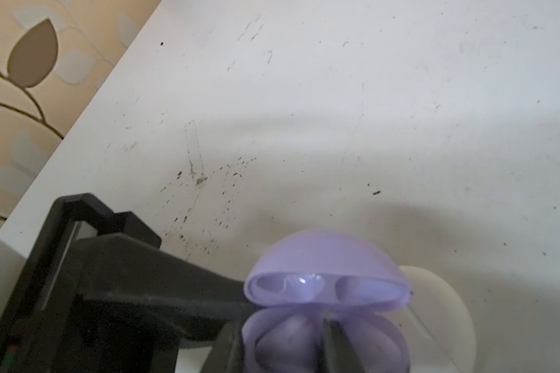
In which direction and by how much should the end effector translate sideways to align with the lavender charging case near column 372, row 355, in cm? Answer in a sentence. Taken left-right from the claw, the lavender charging case near column 372, row 355 is located 2.6 cm to the right.
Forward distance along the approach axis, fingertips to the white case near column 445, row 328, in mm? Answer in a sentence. In the pointing direction, the distance still to close between the jaws and the white case near column 445, row 328 is 42 mm.
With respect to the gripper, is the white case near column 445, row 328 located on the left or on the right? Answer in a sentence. Aligning the TCP with the white case near column 445, row 328 requires a shift to the right.
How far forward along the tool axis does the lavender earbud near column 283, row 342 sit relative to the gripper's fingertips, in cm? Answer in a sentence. The axial distance from the jaws to the lavender earbud near column 283, row 342 is 0.6 cm.
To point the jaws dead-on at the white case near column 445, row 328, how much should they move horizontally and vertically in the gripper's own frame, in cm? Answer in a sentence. The gripper should go 7.0 cm to the right and 4.7 cm down.
